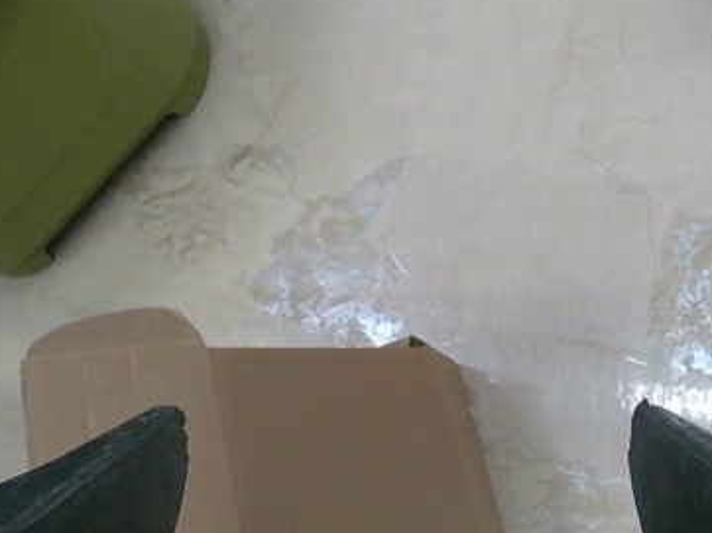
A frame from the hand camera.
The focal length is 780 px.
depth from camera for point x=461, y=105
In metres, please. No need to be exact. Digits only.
0.43
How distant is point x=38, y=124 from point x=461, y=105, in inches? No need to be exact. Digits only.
9
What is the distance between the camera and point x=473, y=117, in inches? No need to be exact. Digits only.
17
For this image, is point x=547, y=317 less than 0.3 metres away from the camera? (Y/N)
N
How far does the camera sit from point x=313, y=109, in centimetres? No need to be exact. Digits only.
47
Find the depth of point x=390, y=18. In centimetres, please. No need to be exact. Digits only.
47
